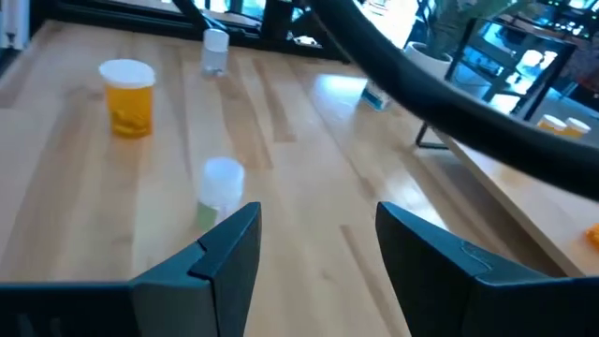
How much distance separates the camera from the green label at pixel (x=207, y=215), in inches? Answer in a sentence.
The green label at pixel (x=207, y=215) lies at roughly 9.5 inches from the camera.
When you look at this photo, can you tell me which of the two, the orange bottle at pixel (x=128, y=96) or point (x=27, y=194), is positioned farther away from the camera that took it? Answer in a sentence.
In terms of distance to the camera, between the orange bottle at pixel (x=128, y=96) and point (x=27, y=194) the larger belongs to the orange bottle at pixel (x=128, y=96).
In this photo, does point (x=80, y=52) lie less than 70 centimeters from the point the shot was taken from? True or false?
true
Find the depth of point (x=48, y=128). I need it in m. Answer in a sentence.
Seen from the camera, point (x=48, y=128) lies at a depth of 0.297 meters.
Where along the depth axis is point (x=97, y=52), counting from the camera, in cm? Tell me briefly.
Measured from the camera, point (x=97, y=52) is 42.4 centimeters away.
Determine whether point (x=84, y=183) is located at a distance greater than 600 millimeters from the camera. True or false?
false
